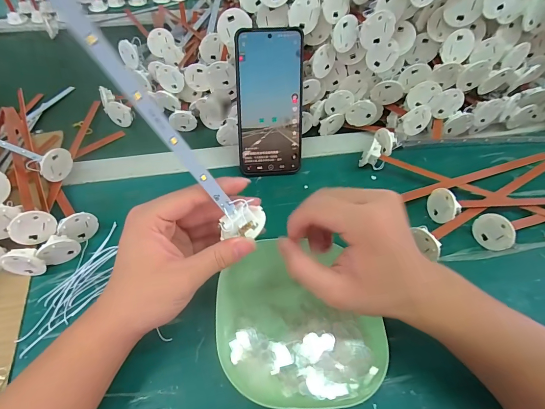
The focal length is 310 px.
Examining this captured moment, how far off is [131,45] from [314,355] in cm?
44.5

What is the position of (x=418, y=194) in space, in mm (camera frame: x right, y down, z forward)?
(174, -12, 397)

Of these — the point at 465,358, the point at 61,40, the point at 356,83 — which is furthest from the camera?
the point at 61,40

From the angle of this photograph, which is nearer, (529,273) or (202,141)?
(529,273)

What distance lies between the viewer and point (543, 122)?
0.49 meters

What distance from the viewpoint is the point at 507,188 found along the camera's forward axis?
41.2cm

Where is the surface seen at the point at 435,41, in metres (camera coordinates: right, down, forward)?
(0.196, -0.199, 0.402)

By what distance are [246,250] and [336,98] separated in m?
0.29

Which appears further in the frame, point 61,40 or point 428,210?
point 61,40

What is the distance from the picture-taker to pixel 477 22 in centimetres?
39.6

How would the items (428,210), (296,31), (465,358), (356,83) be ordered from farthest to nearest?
1. (356,83)
2. (428,210)
3. (296,31)
4. (465,358)

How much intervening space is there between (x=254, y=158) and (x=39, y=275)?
26.5 cm

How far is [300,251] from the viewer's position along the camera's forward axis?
235mm

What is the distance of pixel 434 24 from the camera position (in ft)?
1.28

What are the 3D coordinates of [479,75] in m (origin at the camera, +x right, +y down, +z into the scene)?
(0.243, -0.154, 0.400)

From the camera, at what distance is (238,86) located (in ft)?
1.16

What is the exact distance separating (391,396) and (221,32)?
1.296 feet

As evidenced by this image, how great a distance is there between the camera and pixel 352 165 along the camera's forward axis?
42.1 cm

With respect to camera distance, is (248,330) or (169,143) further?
(248,330)

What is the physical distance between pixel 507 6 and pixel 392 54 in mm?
117

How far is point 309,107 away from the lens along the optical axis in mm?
433

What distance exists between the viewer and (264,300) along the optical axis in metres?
0.30

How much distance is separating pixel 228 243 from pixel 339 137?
0.969 ft
